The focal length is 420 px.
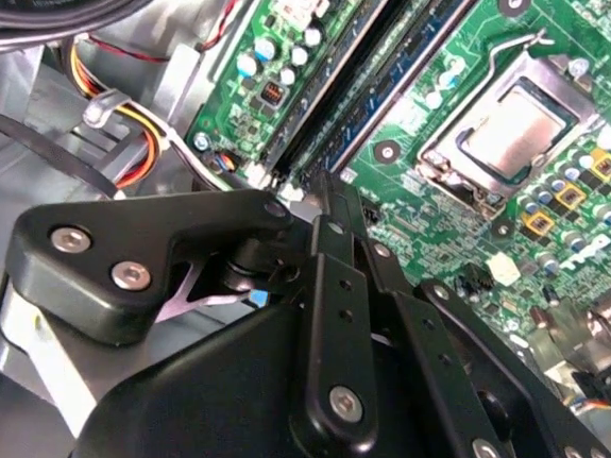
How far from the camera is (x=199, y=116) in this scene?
0.616 feet

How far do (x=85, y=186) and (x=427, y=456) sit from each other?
0.402ft

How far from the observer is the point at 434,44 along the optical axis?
16.3cm

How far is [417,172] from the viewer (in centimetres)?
19.5

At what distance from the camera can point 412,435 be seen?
7.5cm

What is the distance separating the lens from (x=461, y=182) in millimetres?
197

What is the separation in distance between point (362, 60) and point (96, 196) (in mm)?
113

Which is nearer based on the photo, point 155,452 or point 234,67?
point 155,452

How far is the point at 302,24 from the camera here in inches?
5.68

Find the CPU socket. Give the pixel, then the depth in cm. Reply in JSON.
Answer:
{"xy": [514, 135], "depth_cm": 18.0}

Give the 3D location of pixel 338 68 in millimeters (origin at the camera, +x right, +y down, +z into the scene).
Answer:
(12, -59, 153)

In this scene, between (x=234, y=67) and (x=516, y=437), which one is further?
(x=234, y=67)

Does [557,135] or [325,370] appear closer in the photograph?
[325,370]

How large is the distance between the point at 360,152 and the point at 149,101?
0.339 feet

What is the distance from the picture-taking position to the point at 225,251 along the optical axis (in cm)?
11.1

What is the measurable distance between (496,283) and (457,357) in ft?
0.53

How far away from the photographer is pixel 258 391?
69mm

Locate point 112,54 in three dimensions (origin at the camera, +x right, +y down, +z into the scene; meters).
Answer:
(-0.088, -0.079, 0.187)
